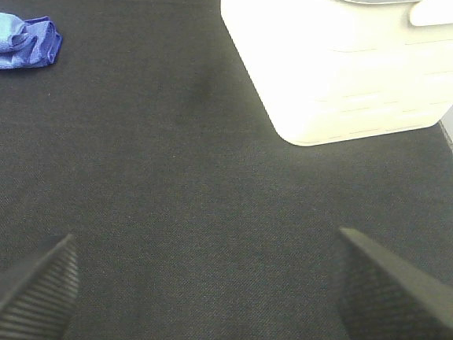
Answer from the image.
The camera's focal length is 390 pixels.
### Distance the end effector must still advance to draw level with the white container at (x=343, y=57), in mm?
Still 237 mm.

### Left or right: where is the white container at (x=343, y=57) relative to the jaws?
right

